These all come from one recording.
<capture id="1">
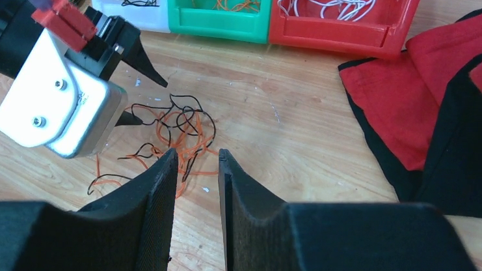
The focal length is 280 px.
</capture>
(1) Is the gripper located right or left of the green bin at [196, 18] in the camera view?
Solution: right
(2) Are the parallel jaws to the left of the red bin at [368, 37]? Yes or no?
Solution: yes
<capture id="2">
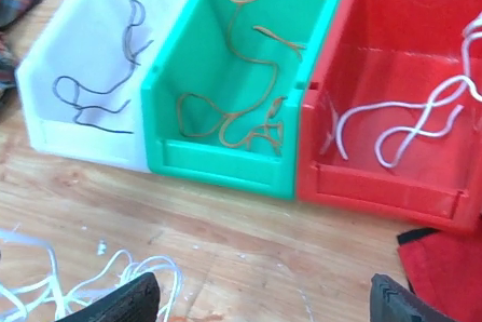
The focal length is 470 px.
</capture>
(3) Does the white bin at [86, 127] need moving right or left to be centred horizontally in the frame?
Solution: right
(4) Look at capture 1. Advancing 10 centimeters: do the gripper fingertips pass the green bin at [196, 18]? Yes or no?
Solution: no
